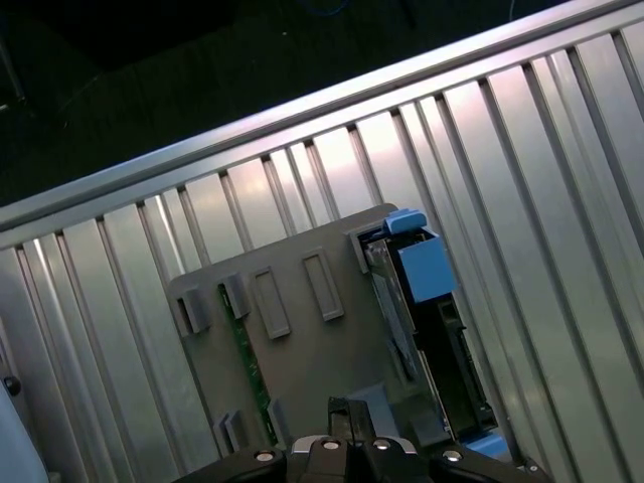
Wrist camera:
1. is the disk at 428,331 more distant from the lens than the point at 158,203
no
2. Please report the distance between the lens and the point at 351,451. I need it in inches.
4.3 in
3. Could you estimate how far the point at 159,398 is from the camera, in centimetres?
34.3 cm
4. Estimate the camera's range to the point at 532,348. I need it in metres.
0.335 m
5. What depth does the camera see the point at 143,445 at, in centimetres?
34.3 cm
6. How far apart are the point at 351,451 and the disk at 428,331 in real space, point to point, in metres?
0.090 m
